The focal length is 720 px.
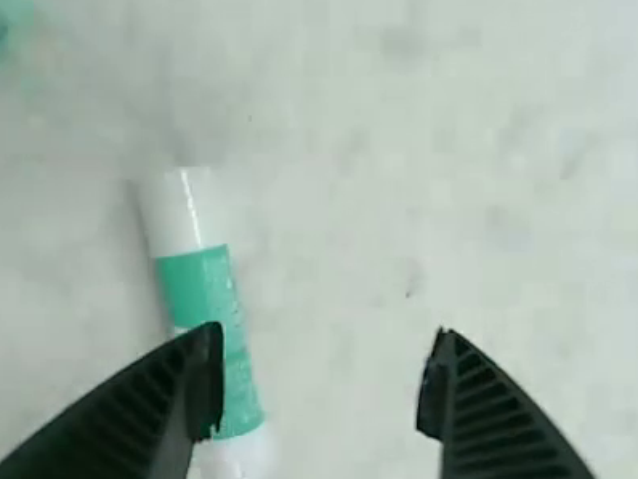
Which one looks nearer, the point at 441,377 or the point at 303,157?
the point at 441,377

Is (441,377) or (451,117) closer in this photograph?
(441,377)

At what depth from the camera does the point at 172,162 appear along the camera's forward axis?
0.658ft

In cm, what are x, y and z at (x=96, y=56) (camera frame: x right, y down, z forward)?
(-6.2, -5.1, 19.8)

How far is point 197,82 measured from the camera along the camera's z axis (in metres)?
0.201

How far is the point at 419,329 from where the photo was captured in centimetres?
20.9

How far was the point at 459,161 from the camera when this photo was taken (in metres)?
0.208

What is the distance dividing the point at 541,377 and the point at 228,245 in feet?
0.319

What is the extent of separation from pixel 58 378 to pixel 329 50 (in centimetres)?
12.0

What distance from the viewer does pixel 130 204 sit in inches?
7.87

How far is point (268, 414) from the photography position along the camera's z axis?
0.674 feet

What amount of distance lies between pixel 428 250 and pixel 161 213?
0.076 meters

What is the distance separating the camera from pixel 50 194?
7.79 inches

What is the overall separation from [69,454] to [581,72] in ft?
0.579

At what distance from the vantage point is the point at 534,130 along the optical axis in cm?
21.1

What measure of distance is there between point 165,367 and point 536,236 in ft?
0.430

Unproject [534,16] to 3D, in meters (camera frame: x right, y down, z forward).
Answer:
(0.061, -0.063, 0.210)

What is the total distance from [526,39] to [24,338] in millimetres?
165

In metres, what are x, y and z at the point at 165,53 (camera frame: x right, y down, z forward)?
(-0.043, -0.052, 0.200)

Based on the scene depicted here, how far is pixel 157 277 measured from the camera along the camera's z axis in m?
0.200
